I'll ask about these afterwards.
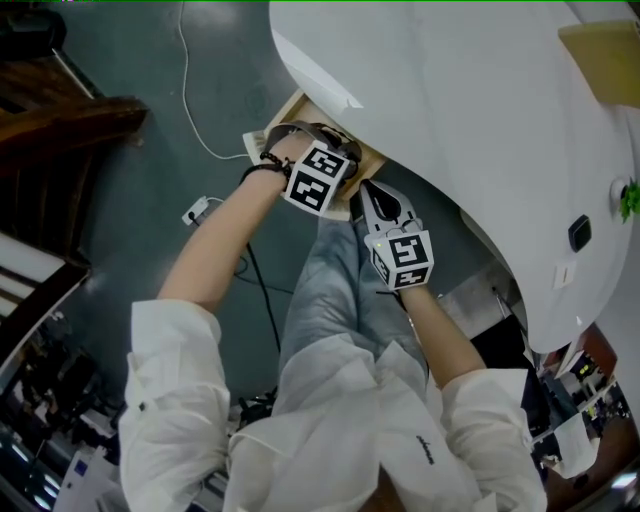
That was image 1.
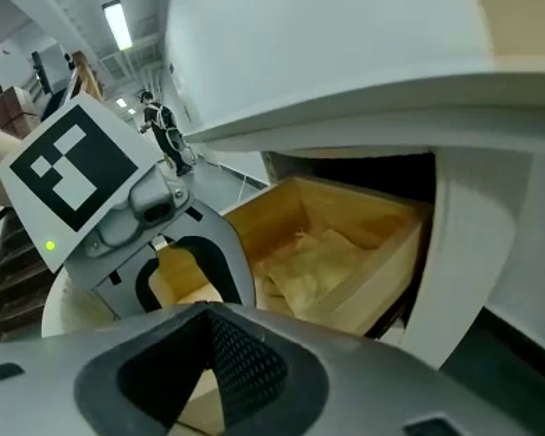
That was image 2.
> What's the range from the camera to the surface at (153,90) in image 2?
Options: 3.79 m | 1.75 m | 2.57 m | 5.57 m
3.79 m
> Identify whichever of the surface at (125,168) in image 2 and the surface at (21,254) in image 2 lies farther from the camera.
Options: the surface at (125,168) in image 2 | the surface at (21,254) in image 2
the surface at (21,254) in image 2
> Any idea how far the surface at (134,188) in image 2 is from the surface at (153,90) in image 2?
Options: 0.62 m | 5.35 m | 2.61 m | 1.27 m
5.35 m
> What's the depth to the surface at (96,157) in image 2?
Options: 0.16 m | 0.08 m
0.08 m
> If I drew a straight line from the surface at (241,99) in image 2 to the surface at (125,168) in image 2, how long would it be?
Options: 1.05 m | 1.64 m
1.64 m
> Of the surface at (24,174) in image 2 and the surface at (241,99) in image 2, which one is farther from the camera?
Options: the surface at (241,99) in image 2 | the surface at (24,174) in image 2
the surface at (241,99) in image 2
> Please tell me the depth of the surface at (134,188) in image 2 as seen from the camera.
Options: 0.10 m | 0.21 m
0.10 m
